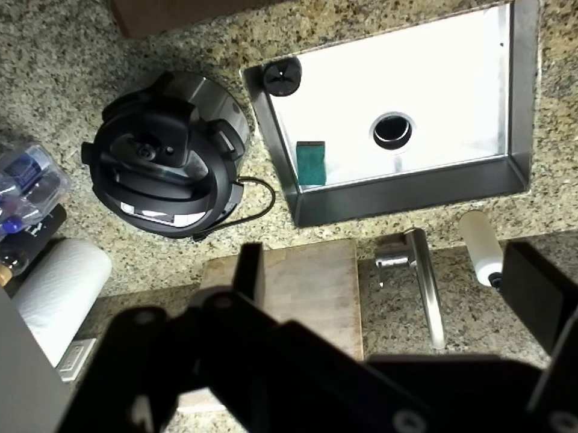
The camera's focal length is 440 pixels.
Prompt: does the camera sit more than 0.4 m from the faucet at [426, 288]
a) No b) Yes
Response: b) Yes

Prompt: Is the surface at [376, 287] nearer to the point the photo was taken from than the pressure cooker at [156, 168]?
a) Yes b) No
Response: b) No

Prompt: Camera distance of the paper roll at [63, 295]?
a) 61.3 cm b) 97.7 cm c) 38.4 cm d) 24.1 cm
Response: b) 97.7 cm

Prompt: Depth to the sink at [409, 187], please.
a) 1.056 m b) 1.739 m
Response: a) 1.056 m

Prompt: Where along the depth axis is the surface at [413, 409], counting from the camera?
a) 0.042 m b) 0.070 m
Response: b) 0.070 m

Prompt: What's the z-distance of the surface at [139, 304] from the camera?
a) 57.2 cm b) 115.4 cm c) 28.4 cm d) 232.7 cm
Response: b) 115.4 cm

